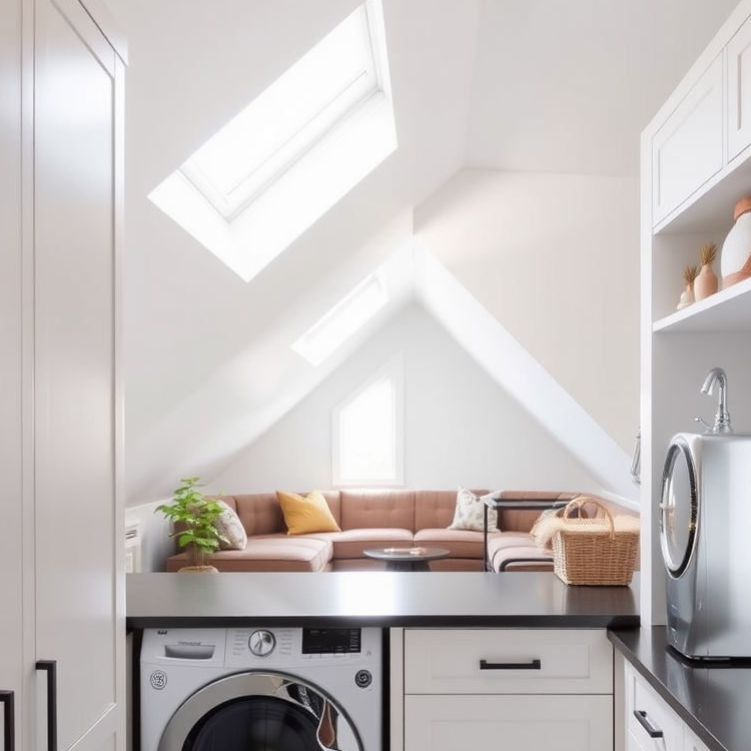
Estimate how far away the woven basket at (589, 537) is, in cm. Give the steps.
Edge pixels: (593, 498), (593, 586)
Physical span ≈ 24.9 cm
Apparent span = 586 − 498 = 88 px
Focal length ≈ 930 px
Distance = focal length × physical span / apparent span = 930 × 24.9 / 88 = 263.1 cm
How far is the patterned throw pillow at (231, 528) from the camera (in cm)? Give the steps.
Edge pixels: (225, 501), (235, 551)
Physical span ≈ 34.6 cm
Apparent span = √((235 − 225)² + (551 − 501)²) = 51 px
Distance = focal length × physical span / apparent span = 930 × 34.6 / 51 = 630.9 cm
